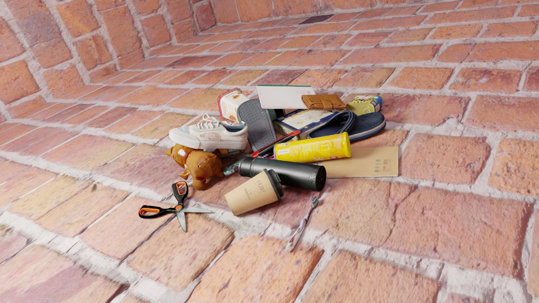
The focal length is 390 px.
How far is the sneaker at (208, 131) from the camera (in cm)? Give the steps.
Edges: (169, 131), (247, 131)
Physical size across the line of sight ≈ 23.7 cm
Size in pixels = 247 - 169 = 78 px
Distance from the camera = focal length * physical size / size in pixels = 390 * 23.7 / 78 = 118.5 cm
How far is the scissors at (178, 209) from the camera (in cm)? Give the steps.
Edges: (140, 217), (185, 182)
Physical size across the line of sight ≈ 15.8 cm
Size in pixels = sqrt((185 - 140)^2 + (217 - 182)^2) = 57 px
Distance from the camera = focal length * physical size / size in pixels = 390 * 15.8 / 57 = 108.1 cm
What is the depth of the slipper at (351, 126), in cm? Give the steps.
Edges: (308, 138), (385, 122)
Physical size across the line of sight ≈ 24.4 cm
Size in pixels = sqrt((385 - 308)^2 + (138 - 122)^2) = 79 px
Distance from the camera = focal length * physical size / size in pixels = 390 * 24.4 / 79 = 120.5 cm
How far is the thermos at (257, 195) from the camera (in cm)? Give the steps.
Edges: (226, 200), (280, 181)
Physical size across the line of sight ≈ 14.7 cm
Size in pixels = sqrt((280 - 226)^2 + (200 - 181)^2) = 57 px
Distance from the camera = focal length * physical size / size in pixels = 390 * 14.7 / 57 = 100.6 cm
